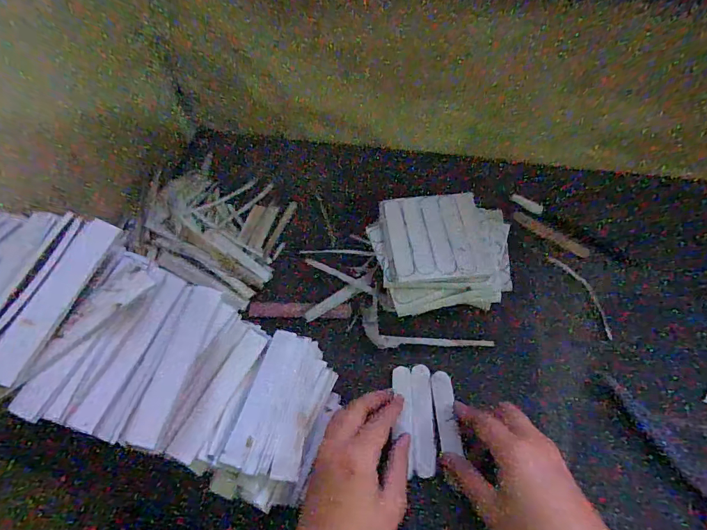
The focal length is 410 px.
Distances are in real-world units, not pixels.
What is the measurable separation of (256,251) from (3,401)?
0.838 feet

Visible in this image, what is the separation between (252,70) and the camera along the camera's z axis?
1.554 ft

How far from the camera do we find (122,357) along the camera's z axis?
0.26 metres

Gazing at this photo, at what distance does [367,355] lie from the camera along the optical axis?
1.240 ft

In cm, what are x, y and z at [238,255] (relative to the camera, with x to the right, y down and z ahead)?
(-12.3, -1.0, 44.1)

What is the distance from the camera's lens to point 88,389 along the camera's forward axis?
0.816 feet

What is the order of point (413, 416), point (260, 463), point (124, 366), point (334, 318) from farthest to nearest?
point (334, 318) > point (413, 416) > point (260, 463) > point (124, 366)

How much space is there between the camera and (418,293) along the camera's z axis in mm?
370

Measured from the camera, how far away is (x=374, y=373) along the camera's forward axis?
369 millimetres

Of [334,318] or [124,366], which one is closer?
[124,366]

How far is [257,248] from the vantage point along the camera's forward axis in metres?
0.45

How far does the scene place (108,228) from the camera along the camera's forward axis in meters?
0.27

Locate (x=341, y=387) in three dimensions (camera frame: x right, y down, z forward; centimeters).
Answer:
(-1.0, 10.7, 35.9)

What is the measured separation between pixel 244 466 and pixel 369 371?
13.1cm

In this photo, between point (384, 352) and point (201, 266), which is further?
point (201, 266)

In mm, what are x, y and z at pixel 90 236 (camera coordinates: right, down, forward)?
(-167, -18, 260)

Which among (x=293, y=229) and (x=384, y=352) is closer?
(x=384, y=352)

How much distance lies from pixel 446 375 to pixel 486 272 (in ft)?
0.32

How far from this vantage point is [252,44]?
18.17 inches

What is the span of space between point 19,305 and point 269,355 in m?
0.16

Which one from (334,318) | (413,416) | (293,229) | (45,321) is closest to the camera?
(45,321)

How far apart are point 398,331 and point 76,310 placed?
25.7 centimetres

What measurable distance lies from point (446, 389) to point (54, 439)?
28.2 centimetres
